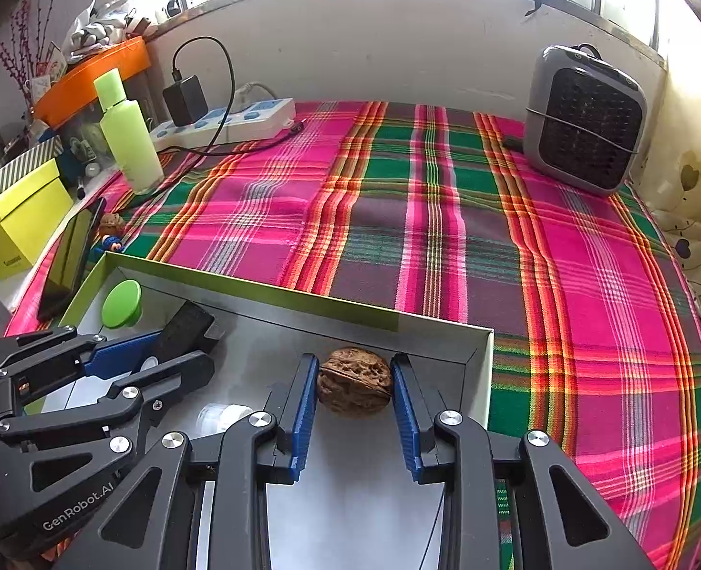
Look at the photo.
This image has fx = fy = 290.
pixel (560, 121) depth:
17.5 centimetres.
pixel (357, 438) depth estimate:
11.5 centimetres.
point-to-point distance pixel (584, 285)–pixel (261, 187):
25.7 centimetres.
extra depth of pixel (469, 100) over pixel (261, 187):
14.0 centimetres.
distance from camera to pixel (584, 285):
15.1 centimetres.
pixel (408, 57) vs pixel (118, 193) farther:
Pixel (408, 57).
